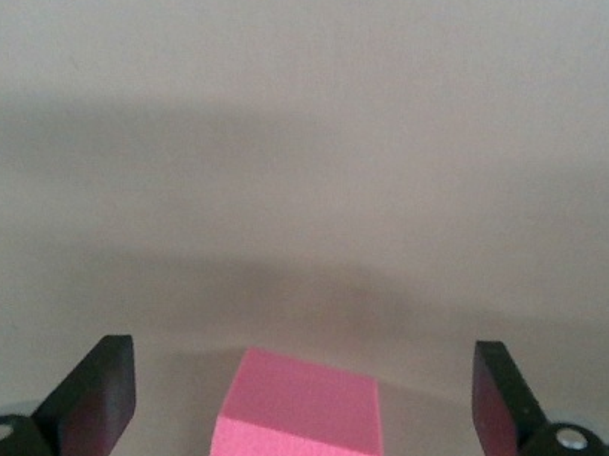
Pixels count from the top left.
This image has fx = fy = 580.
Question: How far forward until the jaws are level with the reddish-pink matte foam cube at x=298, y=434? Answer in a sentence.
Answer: The remaining forward travel before the fingers are even with the reddish-pink matte foam cube at x=298, y=434 is 3.1cm.

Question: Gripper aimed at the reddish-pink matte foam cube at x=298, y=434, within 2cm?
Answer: No.

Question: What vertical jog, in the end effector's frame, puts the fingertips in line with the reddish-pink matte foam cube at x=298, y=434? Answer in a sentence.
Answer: In the gripper's own frame, the vertical correction needed to align with the reddish-pink matte foam cube at x=298, y=434 is 3.8cm down.

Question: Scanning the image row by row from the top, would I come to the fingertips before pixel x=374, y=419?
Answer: Yes.

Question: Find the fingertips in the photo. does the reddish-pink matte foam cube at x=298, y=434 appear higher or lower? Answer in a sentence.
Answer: The reddish-pink matte foam cube at x=298, y=434 is lower in the photo.

